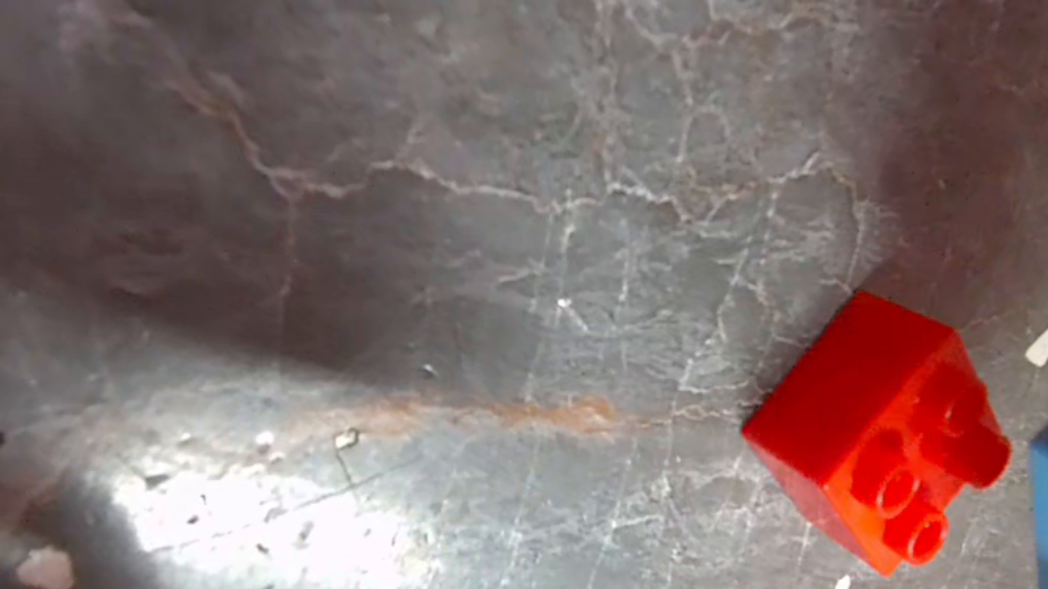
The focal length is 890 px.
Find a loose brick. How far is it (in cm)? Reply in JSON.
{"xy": [879, 430], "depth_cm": 13.8}
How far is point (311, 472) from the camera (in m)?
0.116
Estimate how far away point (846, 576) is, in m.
0.184
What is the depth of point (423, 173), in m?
0.107
